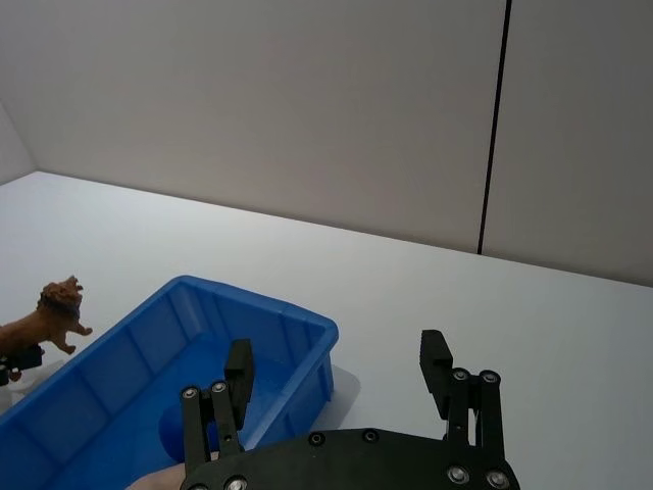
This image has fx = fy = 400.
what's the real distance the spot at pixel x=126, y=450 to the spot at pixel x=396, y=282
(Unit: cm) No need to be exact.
30 cm
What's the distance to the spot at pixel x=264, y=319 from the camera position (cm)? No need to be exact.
34 cm
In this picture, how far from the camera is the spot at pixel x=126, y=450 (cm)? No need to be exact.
31 cm
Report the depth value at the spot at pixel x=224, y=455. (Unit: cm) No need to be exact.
12 cm
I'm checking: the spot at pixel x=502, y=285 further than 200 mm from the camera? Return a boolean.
true
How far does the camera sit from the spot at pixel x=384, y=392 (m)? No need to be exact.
0.34 m
